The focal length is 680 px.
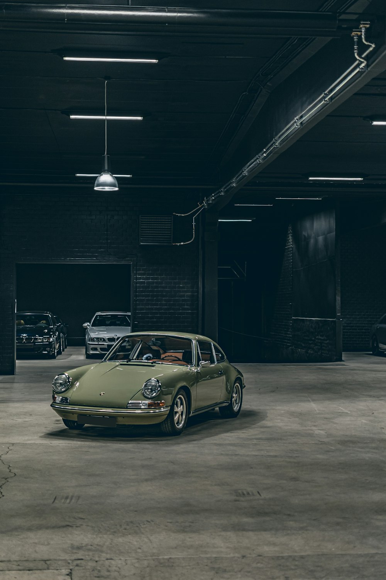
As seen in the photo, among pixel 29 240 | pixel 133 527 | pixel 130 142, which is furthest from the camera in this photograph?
pixel 29 240

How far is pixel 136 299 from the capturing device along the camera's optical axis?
1661cm

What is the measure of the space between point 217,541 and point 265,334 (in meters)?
23.8

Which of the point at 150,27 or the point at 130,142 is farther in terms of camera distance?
the point at 130,142

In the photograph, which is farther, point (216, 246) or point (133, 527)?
point (216, 246)

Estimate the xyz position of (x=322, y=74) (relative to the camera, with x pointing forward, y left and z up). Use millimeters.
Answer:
(8266, -1578, 2610)

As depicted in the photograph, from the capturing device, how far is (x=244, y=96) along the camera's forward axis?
34.2 ft

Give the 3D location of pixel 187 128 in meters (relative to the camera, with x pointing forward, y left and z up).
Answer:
(12.28, 0.10, 2.91)

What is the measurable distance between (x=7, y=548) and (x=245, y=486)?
2268 millimetres

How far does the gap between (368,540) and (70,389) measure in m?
4.55

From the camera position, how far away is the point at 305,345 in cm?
2211

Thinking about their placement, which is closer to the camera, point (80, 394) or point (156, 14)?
point (156, 14)

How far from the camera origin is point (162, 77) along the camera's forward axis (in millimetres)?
9531

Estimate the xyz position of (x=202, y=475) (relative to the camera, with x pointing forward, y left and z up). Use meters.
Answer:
(6.17, -0.09, -1.68)

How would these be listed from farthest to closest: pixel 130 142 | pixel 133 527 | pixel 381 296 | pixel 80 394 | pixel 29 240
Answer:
pixel 381 296 > pixel 29 240 > pixel 130 142 > pixel 80 394 > pixel 133 527

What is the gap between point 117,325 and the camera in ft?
70.9

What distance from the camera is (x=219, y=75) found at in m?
9.45

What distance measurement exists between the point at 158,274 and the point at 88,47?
8.64 metres

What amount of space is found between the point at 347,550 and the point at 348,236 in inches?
861

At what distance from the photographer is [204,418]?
9.52 meters

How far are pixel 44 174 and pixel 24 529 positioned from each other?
1230 cm

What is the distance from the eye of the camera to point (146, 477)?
6.07 m

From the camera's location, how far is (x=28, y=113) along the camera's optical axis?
37.3 ft
